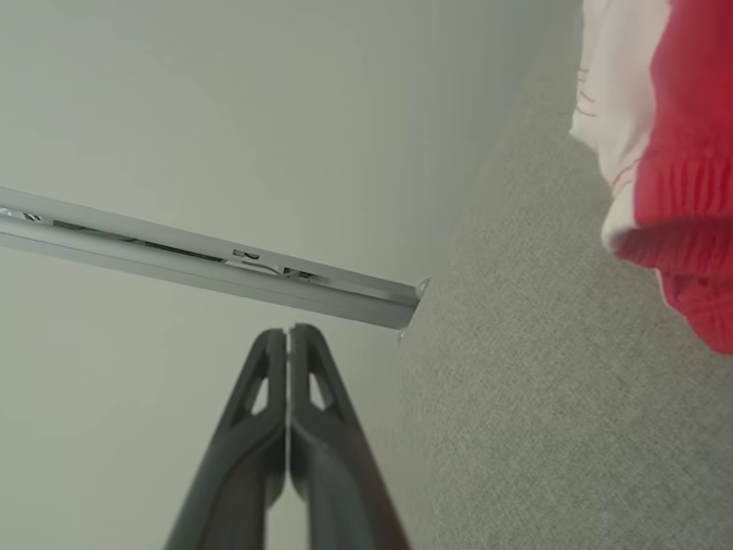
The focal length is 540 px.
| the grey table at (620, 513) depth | 0.200m |
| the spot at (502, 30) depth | 0.618m |
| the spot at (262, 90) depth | 0.603m |
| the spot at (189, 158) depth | 0.628m |
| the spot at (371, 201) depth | 0.693m |
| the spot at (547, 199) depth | 0.303m |
